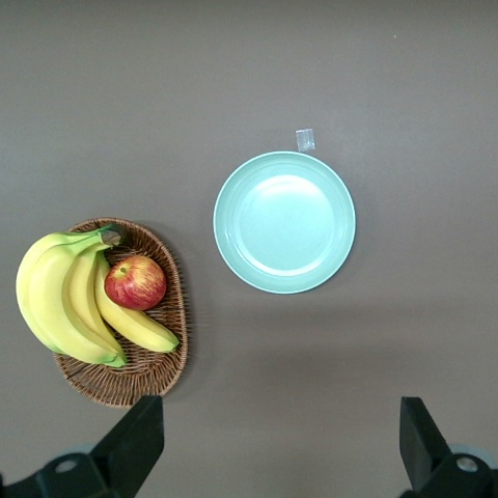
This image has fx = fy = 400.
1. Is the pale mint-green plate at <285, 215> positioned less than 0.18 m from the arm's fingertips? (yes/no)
no
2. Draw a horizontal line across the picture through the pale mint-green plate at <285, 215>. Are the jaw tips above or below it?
below
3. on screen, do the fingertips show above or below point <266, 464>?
above
